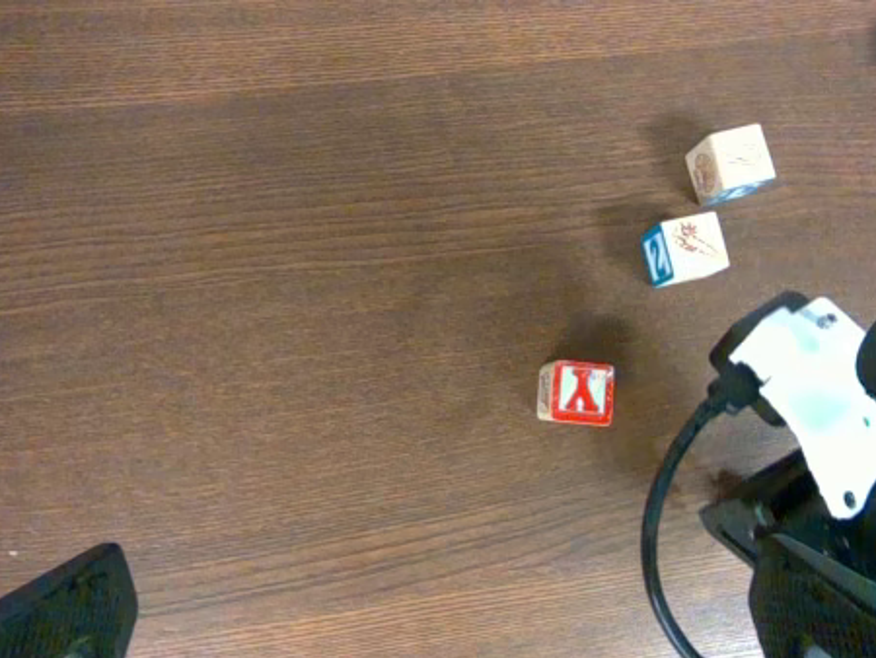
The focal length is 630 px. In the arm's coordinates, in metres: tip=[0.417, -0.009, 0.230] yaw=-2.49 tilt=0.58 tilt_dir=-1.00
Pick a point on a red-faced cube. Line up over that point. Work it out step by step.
Red-faced cube: pixel (577, 382)
Spot straight below the gripper: (417, 471)
Offset right in the picture ≈ 0.077 m
Offset up in the picture ≈ 0.045 m
Picture right, in the arm's axes = (cos(yaw), sin(yaw)) = (cos(-2.49), sin(-2.49)) = (-0.795, -0.606)
Picture up, in the arm's axes = (-sin(yaw), cos(yaw)) = (0.606, -0.795)
Move = offset right · picture right + offset up · picture up = 0.077 · (-0.795, -0.606) + 0.045 · (0.606, -0.795) = (-0.034, -0.082) m
Goal = tip + move = (0.417, -0.009) + (-0.034, -0.082) = (0.383, -0.091) m
Length of the move = √((-0.034)² + (-0.082)²) = 0.089 m
Lined up already (within 0.02 m)? 0.089 ≥ 0.02, so no
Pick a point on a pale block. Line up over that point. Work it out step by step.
Pale block: pixel (729, 158)
Spot straight below the gripper: (417, 471)
Offset right in the picture ≈ 0.160 m
Offset up in the picture ≈ 0.165 m
Picture right, in the arm's axes = (cos(yaw), sin(yaw)) = (cos(-2.49), sin(-2.49)) = (-0.795, -0.606)
Picture up, in the arm's axes = (-sin(yaw), cos(yaw)) = (0.606, -0.795)
Move = offset right · picture right + offset up · picture up = 0.160 · (-0.795, -0.606) + 0.165 · (0.606, -0.795) = (-0.027, -0.228) m
Goal = tip + move = (0.417, -0.009) + (-0.027, -0.228) = (0.390, -0.237) m
Length of the move = √((-0.027)² + (-0.228)²) = 0.230 m
Lined up already (within 0.02 m)? 0.230 ≥ 0.02, so no
